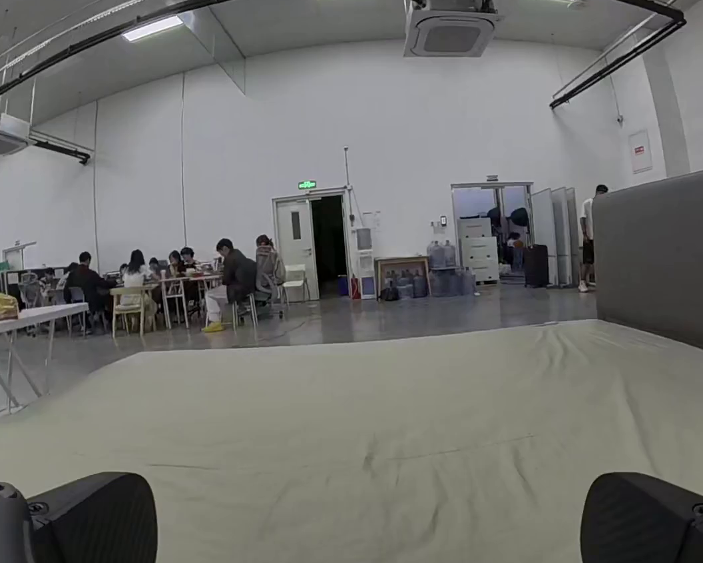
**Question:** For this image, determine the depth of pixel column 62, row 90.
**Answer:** 626.2 centimetres, roughly.

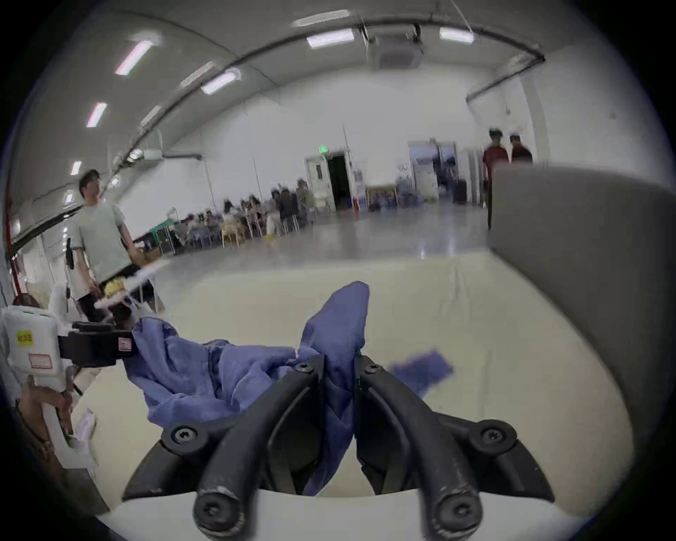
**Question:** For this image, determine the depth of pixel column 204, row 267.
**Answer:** 355.9 centimetres, roughly.

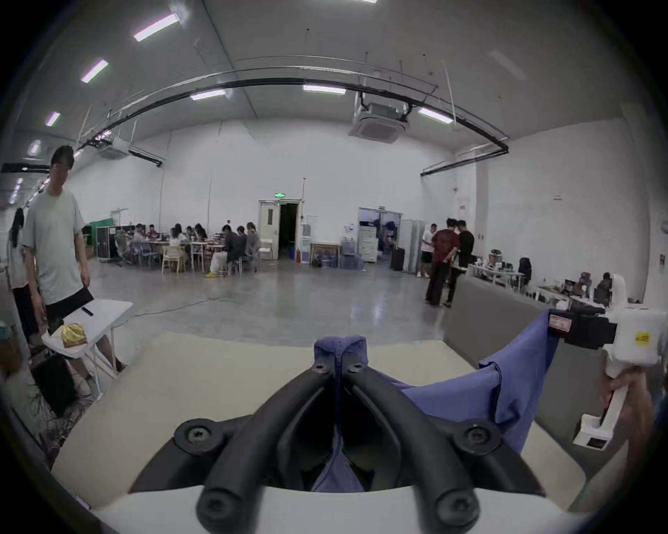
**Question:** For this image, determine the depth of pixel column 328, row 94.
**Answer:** 441.2 centimetres, roughly.

